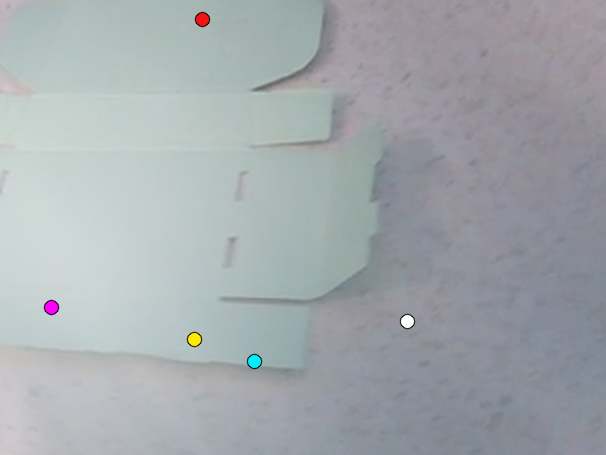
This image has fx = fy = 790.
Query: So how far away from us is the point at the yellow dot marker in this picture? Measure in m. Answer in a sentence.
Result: The distance between the lens and the point at the yellow dot marker is 0.381 meters.
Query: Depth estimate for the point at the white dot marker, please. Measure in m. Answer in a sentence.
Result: The point at the white dot marker lies at roughly 0.385 meters from the camera.
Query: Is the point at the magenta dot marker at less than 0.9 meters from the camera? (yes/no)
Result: yes
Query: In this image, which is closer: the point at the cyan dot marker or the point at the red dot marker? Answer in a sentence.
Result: From the camera's viewpoint, the closer of the point at the cyan dot marker and the point at the red dot marker is the point at the cyan dot marker.
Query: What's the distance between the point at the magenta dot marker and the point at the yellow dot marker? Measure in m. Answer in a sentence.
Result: From the point at the magenta dot marker to the point at the yellow dot marker it is 0.082 meters.
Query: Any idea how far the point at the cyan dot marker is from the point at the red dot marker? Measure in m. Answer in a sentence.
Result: The point at the cyan dot marker and the point at the red dot marker are 0.250 meters apart.
